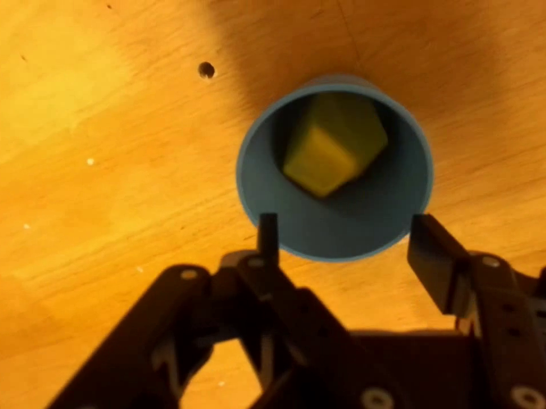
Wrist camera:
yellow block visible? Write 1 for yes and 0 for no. 1
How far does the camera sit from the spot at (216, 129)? 25.0 centimeters
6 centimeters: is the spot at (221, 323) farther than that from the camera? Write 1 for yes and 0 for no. 1
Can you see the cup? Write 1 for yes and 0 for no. 1
